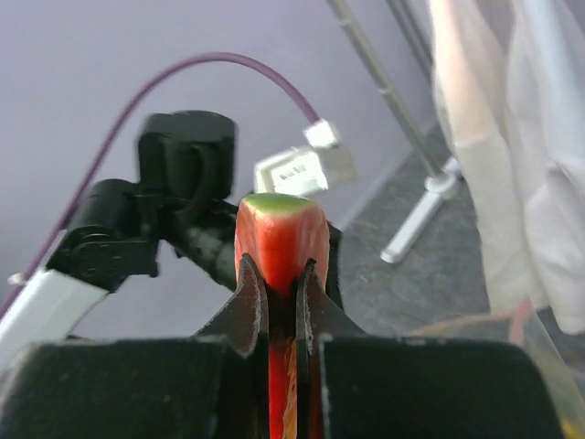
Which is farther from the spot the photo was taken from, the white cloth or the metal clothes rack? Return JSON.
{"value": "metal clothes rack"}
